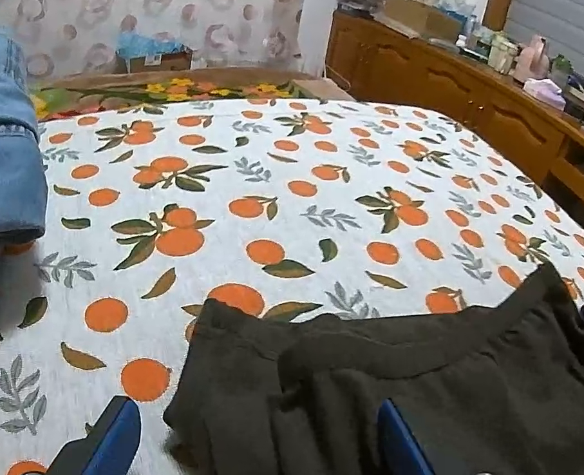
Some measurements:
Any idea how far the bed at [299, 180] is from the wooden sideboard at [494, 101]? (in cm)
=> 136.7cm
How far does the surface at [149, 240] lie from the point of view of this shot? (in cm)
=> 21.2cm
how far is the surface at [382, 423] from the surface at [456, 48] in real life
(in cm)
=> 189.5cm
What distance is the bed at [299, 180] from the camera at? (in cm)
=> 28.6cm
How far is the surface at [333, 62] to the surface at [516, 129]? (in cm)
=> 127.8cm
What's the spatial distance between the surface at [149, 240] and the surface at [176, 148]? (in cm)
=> 11.2cm
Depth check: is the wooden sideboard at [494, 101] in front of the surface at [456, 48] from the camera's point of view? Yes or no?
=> Yes
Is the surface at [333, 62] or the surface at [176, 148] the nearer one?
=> The surface at [176, 148]
